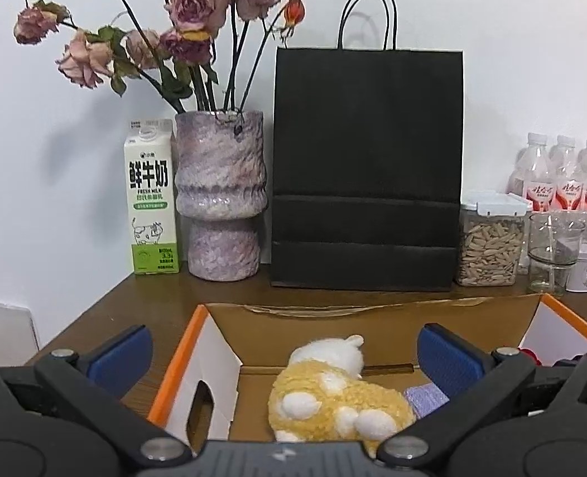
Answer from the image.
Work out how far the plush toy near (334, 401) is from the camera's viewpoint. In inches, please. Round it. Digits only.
10

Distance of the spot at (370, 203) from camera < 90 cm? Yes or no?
yes

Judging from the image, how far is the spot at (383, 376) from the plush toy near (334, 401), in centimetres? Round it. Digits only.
12

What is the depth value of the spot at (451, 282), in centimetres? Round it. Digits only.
55

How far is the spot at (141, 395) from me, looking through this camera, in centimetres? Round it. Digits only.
33

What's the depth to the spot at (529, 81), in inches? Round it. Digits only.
23

